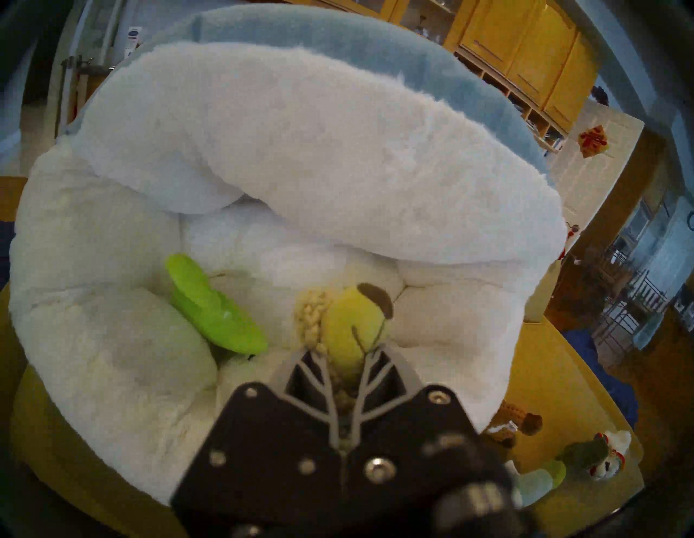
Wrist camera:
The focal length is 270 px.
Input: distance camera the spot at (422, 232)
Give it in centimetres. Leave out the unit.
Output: 20.3
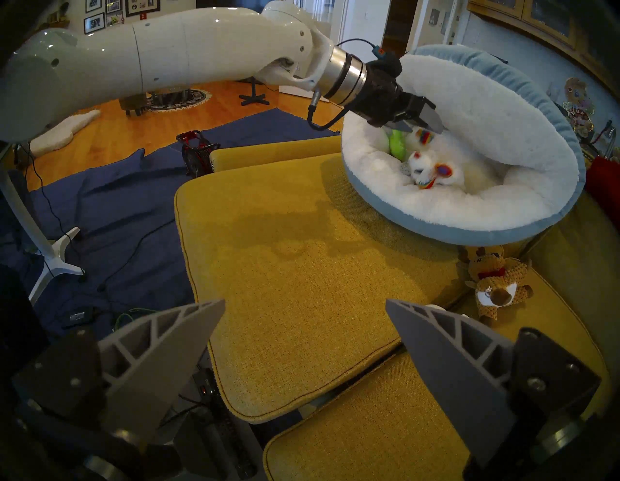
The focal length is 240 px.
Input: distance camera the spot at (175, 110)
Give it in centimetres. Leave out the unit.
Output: 265.6
